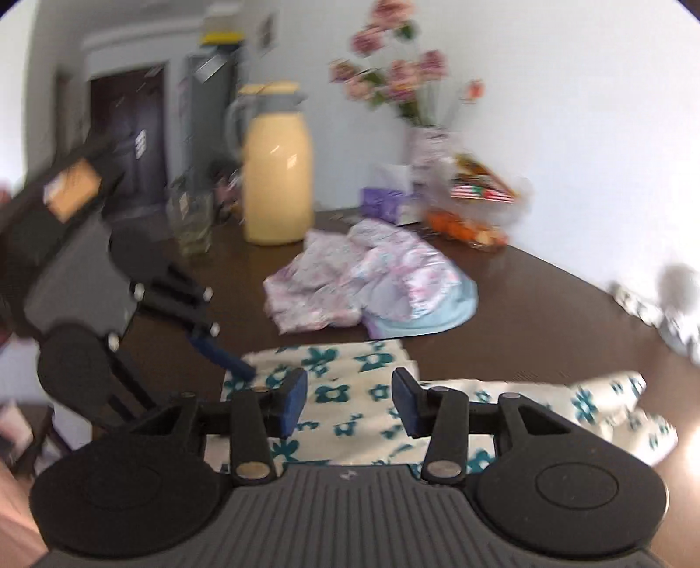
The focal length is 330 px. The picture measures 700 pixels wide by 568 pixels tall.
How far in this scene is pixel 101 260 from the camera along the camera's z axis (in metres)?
0.14

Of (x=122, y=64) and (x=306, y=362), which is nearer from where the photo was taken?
(x=306, y=362)

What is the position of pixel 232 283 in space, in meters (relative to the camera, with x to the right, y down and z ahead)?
(-0.143, -0.016, 0.380)

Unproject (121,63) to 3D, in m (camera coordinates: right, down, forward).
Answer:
(-2.746, -2.811, 2.411)

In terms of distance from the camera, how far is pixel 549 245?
0.50m

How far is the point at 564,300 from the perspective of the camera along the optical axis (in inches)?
13.72

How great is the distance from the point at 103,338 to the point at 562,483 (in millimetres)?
189

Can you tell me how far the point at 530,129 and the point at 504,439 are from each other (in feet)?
2.34

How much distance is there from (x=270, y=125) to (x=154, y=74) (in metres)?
3.93

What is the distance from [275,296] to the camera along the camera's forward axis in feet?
1.09

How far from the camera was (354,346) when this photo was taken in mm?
284

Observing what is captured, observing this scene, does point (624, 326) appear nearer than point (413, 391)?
No

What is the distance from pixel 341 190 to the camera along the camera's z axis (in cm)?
87.8

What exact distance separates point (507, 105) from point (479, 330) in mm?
577

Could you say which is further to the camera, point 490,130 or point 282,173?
point 490,130

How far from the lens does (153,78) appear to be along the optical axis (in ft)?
8.80

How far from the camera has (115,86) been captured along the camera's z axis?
2574 mm

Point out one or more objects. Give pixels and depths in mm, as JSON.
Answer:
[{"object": "cream jug", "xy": [276, 175], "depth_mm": 447}]
